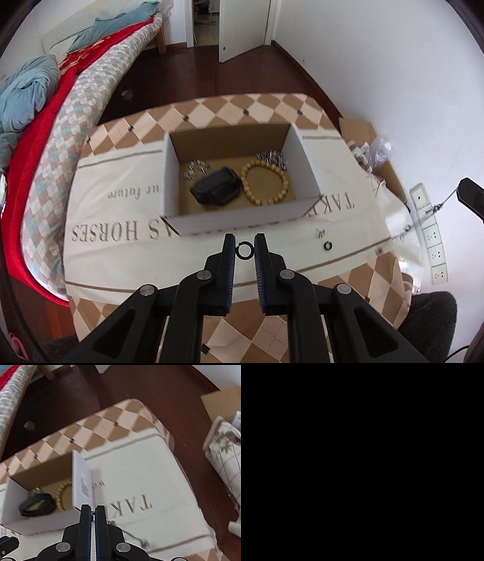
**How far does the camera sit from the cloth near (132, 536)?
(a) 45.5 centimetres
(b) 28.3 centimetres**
b

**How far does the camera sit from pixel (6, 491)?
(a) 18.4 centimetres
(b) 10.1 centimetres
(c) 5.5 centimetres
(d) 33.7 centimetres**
d

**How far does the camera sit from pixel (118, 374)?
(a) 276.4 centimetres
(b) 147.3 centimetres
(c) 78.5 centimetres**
b

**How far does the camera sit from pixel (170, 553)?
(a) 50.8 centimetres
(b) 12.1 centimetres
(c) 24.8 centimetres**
c

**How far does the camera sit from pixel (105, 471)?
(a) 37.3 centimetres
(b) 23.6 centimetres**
a

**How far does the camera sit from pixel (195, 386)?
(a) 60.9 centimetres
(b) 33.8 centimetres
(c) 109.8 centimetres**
c

